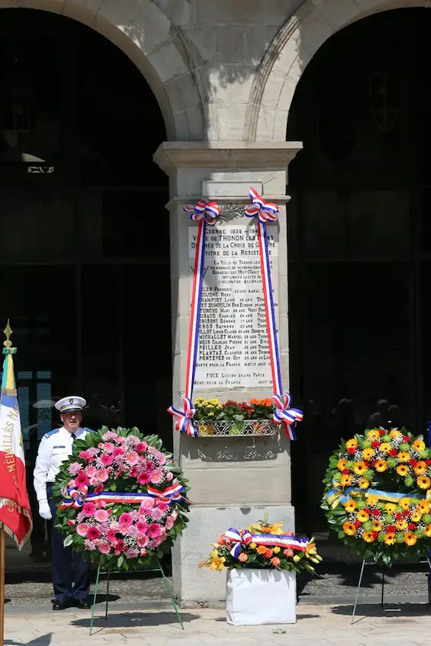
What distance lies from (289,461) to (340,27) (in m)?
4.10

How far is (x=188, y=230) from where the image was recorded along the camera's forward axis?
12.4 m

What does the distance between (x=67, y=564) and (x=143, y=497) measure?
1725 mm

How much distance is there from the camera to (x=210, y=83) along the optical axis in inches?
488

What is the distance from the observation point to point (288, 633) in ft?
35.2

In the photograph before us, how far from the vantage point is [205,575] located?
40.1 feet

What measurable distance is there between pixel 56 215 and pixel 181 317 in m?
2.90

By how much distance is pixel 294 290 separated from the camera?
15.1 metres

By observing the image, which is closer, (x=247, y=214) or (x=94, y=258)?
(x=247, y=214)

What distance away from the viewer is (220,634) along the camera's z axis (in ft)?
35.2

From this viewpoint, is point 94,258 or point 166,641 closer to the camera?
point 166,641

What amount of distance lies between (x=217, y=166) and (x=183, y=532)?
11.1 ft

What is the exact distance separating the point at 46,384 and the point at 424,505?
502cm

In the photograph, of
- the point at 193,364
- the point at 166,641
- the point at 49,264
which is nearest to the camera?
the point at 166,641

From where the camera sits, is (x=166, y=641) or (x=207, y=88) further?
(x=207, y=88)

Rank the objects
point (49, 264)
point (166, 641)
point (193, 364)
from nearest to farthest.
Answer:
1. point (166, 641)
2. point (193, 364)
3. point (49, 264)

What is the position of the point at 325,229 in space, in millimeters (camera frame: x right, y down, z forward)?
(1243, -1062, 15148)

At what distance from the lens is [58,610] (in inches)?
478

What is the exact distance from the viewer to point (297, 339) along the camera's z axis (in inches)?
595

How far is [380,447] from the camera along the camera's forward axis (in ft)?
37.0

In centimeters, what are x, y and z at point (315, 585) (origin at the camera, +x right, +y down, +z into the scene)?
(100, 263, 1340)

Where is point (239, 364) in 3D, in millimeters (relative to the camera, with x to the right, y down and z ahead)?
(218, 380, 12359)

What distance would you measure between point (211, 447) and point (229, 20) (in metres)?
3.96
